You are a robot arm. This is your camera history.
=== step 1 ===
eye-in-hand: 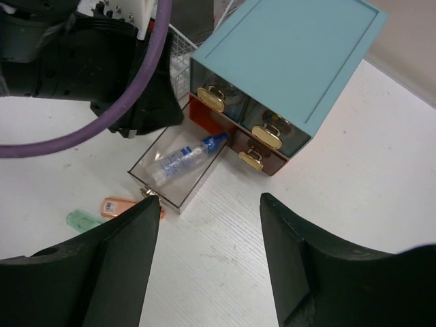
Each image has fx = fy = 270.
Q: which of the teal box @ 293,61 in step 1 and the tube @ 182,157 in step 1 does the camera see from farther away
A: The tube.
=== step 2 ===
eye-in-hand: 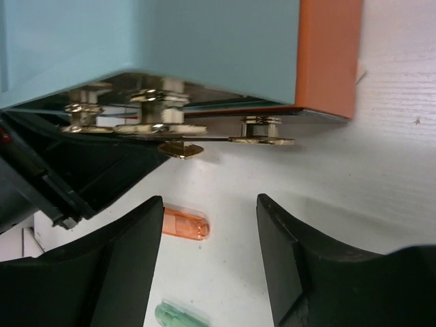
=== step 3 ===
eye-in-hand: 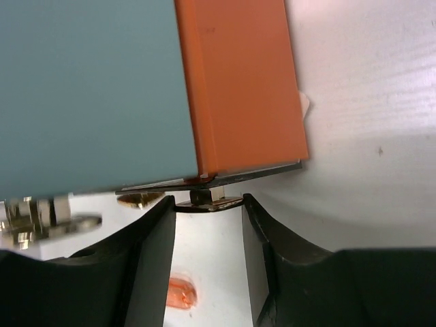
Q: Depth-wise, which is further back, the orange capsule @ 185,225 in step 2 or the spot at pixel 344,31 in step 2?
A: The orange capsule @ 185,225 in step 2 is further away.
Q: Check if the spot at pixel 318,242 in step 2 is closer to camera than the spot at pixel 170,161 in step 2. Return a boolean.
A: True
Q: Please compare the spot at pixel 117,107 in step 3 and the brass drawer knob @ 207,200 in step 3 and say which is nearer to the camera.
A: The spot at pixel 117,107 in step 3 is nearer the lens.
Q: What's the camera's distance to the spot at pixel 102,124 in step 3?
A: Around 6cm.
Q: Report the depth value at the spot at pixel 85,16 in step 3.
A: Estimated at 6cm.
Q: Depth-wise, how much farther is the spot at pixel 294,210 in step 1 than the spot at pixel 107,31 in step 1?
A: Roughly 22cm farther from the camera.
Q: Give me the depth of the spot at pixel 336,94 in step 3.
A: Around 13cm.
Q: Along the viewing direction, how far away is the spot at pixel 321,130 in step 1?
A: I'd estimate 46cm.
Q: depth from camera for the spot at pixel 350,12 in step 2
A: I'd estimate 14cm.
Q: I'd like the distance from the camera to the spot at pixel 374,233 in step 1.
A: The spot at pixel 374,233 in step 1 sits about 41cm away.
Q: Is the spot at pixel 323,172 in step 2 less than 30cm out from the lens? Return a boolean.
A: True
